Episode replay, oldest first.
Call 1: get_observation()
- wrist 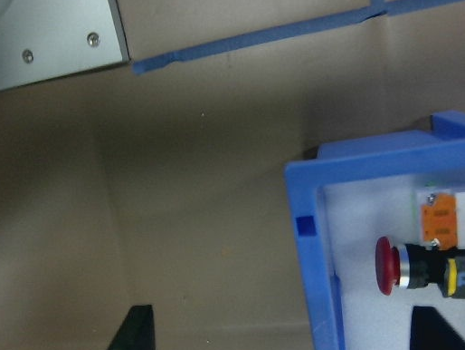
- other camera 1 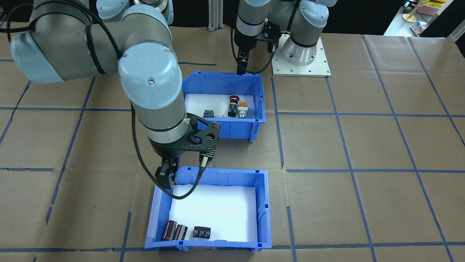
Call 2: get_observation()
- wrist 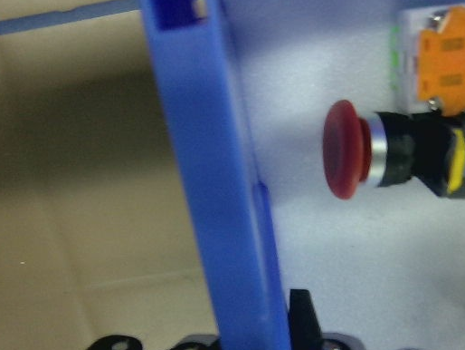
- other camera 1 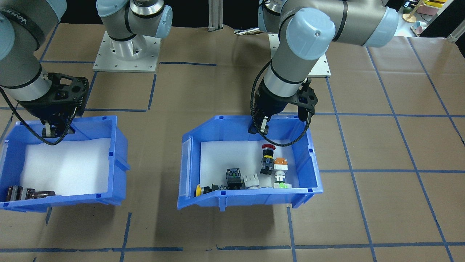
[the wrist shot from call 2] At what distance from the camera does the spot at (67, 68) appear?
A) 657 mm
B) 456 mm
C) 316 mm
C)
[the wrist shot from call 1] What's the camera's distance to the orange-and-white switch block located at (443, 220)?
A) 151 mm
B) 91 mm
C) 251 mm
C)
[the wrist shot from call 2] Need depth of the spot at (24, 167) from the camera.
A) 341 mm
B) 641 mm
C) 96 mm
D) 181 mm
A)
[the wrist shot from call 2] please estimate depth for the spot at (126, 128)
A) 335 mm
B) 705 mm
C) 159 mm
A)
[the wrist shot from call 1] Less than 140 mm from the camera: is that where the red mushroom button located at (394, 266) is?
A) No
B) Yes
A)
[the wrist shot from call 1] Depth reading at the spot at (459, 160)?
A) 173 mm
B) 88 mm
A)
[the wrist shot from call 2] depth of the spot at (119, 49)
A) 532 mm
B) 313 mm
B)
